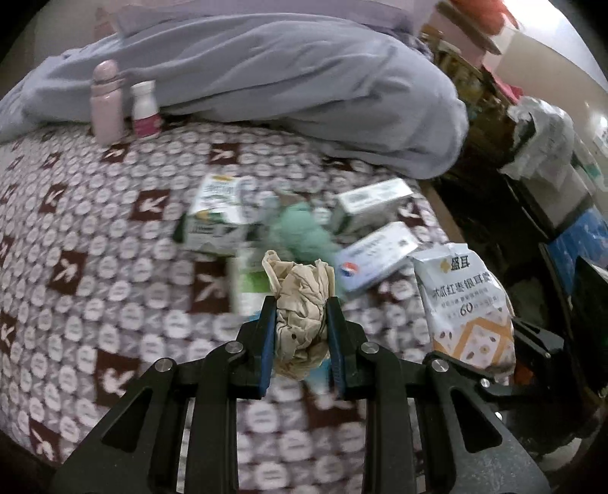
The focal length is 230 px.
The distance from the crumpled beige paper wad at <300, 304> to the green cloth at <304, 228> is 4.4 in.
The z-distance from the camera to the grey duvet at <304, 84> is 11.0 in.
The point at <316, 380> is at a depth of 7.0 in.
